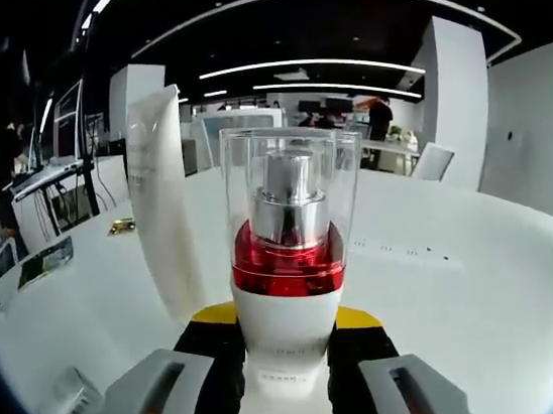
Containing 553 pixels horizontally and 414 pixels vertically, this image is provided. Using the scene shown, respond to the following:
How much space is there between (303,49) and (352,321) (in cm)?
455.8

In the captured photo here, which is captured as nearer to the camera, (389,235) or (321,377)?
(321,377)

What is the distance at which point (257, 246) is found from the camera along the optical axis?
6.6cm

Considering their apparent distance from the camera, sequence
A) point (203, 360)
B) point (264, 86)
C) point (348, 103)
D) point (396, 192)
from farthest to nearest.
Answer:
point (264, 86)
point (348, 103)
point (396, 192)
point (203, 360)

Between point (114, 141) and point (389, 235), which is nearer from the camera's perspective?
point (389, 235)

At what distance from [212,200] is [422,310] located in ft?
1.444

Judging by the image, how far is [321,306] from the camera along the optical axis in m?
0.066

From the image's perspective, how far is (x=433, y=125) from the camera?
1.814 meters

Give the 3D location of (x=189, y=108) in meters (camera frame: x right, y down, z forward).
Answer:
(-2.208, -2.468, 4.624)

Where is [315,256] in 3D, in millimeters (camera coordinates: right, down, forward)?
(12, 15, 65)

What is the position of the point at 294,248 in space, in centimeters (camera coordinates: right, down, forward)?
(0.5, 1.3, 6.4)

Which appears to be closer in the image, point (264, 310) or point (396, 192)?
point (264, 310)

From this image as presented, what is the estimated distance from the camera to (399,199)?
1.573 feet

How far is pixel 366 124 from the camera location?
3.506m

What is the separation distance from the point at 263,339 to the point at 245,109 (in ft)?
3.259

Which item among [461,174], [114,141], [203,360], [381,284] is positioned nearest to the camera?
[203,360]

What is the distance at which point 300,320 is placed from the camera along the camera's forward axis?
0.067 meters

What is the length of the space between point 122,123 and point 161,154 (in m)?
4.523

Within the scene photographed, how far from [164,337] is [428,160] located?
1544 mm

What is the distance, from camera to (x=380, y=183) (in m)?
0.615

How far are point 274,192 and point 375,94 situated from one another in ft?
17.396

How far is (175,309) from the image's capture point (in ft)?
0.406

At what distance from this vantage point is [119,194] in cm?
153.9
